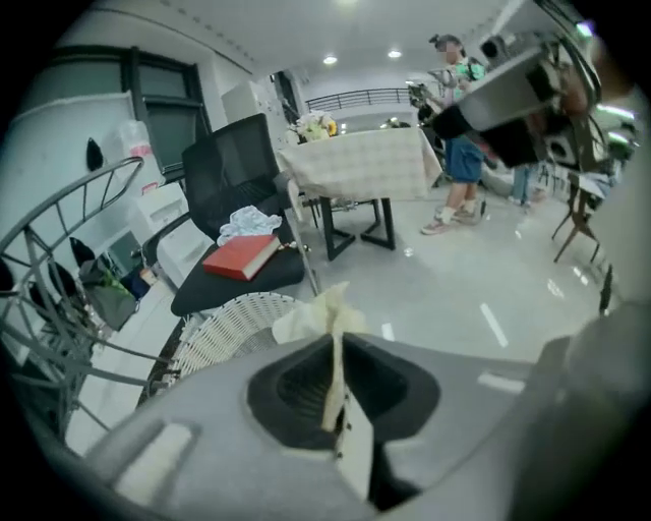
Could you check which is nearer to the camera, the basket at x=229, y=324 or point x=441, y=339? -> The basket at x=229, y=324
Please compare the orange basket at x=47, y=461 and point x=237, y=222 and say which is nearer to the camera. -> Can't see any orange basket
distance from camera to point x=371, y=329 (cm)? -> About 66.1 cm
